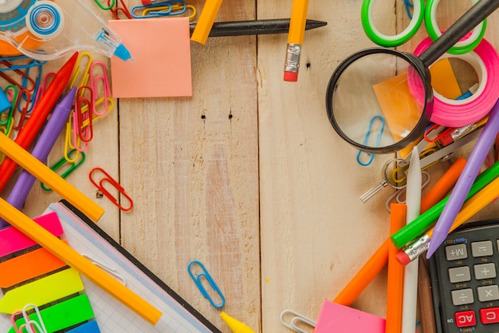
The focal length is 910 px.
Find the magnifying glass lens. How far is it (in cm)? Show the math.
Position in the image: (378, 101)
Edges: (377, 49), (379, 152)
Apparent span = sqrt((379 - 377)**2 + (152 - 49)**2) = 103 px
Physical span ~ 6.0 cm
Depth = focal length * physical span / apparent span = 910 * 6.0 / 103 = 53.0 cm
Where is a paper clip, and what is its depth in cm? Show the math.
Position in the image: (84, 113)
Edges: (84, 85), (84, 141)
Apparent span = 141 - 85 = 56 px
Physical span ~ 3.3 cm
Depth = focal length * physical span / apparent span = 910 * 3.3 / 56 = 53.6 cm
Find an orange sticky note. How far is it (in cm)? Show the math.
Position in the image: (153, 58)
Edges: (135, 97), (171, 17)
Apparent span = sqrt((171 - 135)**2 + (97 - 17)**2) = 88 px
Physical span ~ 5.2 cm
Depth = focal length * physical span / apparent span = 910 * 5.2 / 88 = 53.8 cm
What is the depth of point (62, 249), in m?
0.529
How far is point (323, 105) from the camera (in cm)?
54.9
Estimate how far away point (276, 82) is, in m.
0.548
